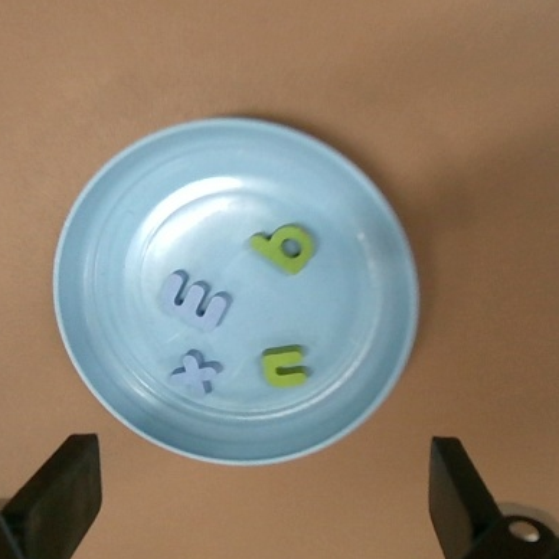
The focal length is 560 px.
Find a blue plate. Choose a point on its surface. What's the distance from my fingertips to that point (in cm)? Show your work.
Where the fingertips would meet: pixel (264, 468), depth ≈ 16.4 cm
Blue plate: pixel (235, 278), depth ≈ 32.3 cm
Forward = object depth - fingertip depth = 32.3 - 16.4 = 15.9 cm
Right of the fingertips ≈ -2.7 cm
Down from the fingertips ≈ -5.0 cm
Total distance = √(forward² + right² + down²) = √(15.9² + (-2.7)² + (-5.0)²) = 16.9 cm
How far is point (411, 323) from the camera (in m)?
0.300
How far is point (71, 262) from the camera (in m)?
0.310
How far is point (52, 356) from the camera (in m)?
0.349
